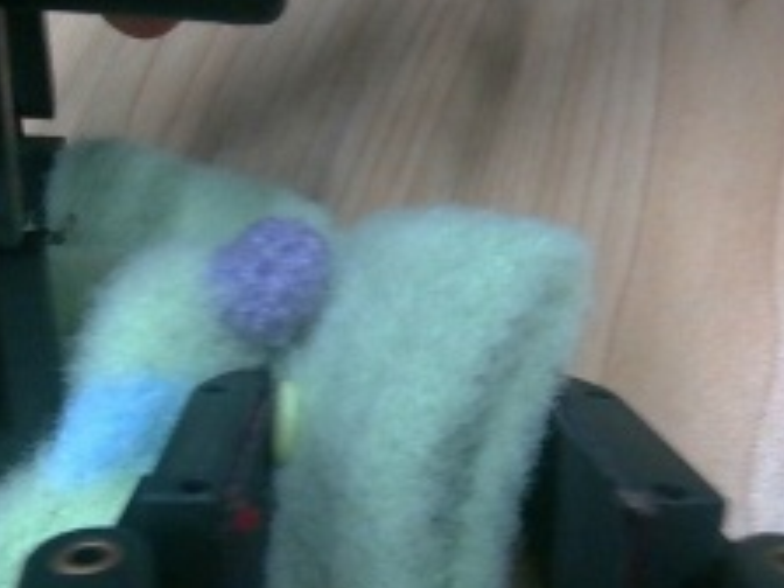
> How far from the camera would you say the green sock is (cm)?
8.3 cm.
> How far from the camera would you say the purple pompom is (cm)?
9.5 cm.
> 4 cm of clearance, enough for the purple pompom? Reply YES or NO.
YES.
